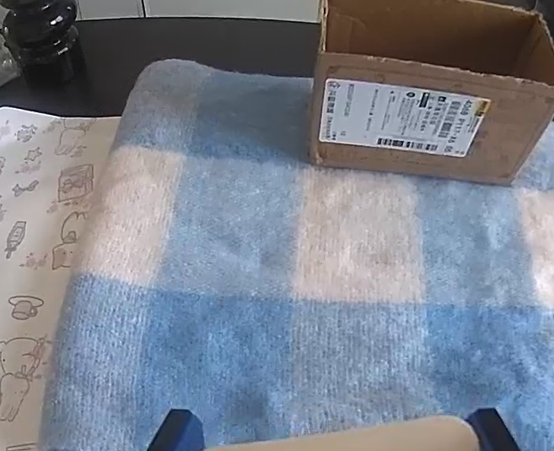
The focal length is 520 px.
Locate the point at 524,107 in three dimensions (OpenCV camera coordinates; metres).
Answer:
(0.193, -0.098, 0.371)

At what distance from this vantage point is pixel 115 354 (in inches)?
13.24

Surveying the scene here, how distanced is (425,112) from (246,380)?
0.243 m

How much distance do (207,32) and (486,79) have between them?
361 mm

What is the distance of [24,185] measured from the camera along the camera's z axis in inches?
17.83

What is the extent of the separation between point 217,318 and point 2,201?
0.816 ft

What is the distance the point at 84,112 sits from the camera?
0.510m

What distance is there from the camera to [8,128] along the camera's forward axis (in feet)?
1.622

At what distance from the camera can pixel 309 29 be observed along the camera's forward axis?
1.995 feet

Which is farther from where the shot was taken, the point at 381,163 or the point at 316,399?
the point at 381,163

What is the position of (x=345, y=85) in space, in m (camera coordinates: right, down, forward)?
(0.049, -0.104, 0.374)

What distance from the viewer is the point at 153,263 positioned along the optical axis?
15.14 inches

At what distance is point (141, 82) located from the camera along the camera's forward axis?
49.7 cm

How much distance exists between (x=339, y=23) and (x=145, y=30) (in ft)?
0.909

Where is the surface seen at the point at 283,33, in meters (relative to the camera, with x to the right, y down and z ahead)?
(0.004, -0.233, 0.600)

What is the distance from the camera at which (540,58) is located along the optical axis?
0.385m

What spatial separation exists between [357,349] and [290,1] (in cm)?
158.1

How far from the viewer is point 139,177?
1.403ft

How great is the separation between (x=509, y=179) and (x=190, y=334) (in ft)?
1.032

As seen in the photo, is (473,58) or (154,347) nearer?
(154,347)
